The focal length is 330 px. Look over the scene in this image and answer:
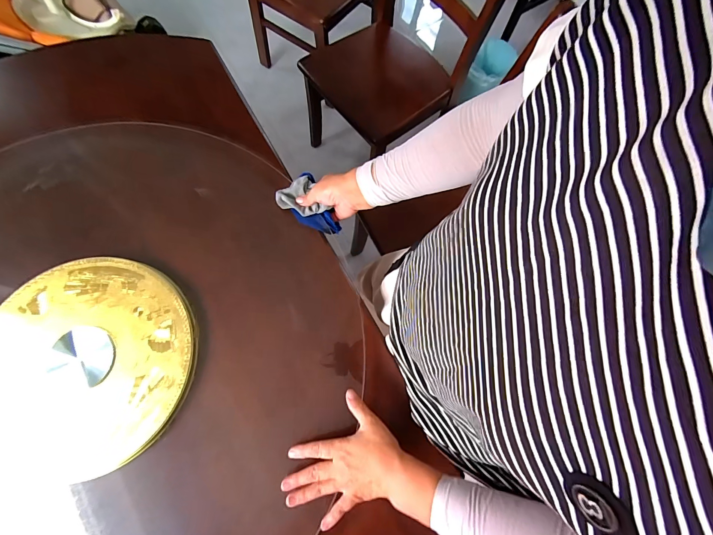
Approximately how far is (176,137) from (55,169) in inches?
8.62

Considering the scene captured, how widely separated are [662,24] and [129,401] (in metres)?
0.683

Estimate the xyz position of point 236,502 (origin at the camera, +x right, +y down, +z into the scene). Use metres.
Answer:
(-0.174, 0.341, 0.480)

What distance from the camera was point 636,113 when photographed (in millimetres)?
166

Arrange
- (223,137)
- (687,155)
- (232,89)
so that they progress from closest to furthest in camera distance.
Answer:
(687,155)
(223,137)
(232,89)

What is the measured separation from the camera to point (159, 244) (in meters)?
0.574

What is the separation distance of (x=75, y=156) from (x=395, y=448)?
74.2 cm

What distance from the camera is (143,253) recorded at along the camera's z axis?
56.9 cm

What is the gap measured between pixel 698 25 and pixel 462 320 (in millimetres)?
209

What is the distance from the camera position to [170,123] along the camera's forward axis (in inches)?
25.09

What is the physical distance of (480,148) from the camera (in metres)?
0.385

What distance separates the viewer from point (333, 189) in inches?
20.67

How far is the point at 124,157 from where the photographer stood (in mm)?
611

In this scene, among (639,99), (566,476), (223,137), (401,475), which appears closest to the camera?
(639,99)

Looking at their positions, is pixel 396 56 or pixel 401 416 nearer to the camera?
pixel 401 416

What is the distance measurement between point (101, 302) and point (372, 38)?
121.8 centimetres

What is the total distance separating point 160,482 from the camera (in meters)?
0.492

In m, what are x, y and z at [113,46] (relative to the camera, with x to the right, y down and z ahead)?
(-0.519, -0.473, 0.706)

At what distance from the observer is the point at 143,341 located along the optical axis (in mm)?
526

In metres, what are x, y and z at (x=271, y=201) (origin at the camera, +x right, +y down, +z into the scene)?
(-0.158, -0.123, 0.618)

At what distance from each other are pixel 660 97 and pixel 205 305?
0.586m

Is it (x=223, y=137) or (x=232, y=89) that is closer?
(x=223, y=137)

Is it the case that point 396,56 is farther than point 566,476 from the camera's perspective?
Yes
